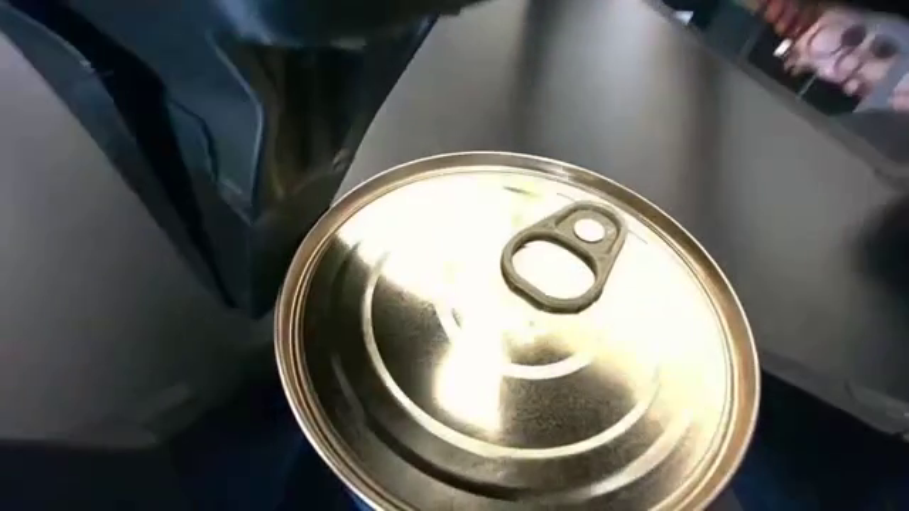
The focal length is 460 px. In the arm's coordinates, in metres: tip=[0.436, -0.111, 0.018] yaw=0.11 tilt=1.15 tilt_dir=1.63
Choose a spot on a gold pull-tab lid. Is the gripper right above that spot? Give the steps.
Gold pull-tab lid: pixel (517, 334)
Going straight down, the gripper lands at: (501, 340)
Error right in the image ~ -0.002 m
Error up in the image ~ -0.014 m
Image right, in the arm's axes = (cos(yaw), sin(yaw)) = (cos(0.11), sin(0.11)) = (0.994, 0.110)
Image up, in the arm's axes = (-sin(yaw), cos(yaw)) = (-0.110, 0.994)
Move = error right * image right + error up * image up = -0.002 * (0.994, 0.110) + (-0.014) * (-0.110, 0.994) = (0.000, -0.014) m
Target = tip + move = (0.436, -0.111) + (0.000, -0.014) = (0.436, -0.125) m
Distance to move = sqrt(0.000**2 + (-0.014)**2) = 0.014 m
Lined up (within 0.02 m)? 0.014 < 0.02, so yes
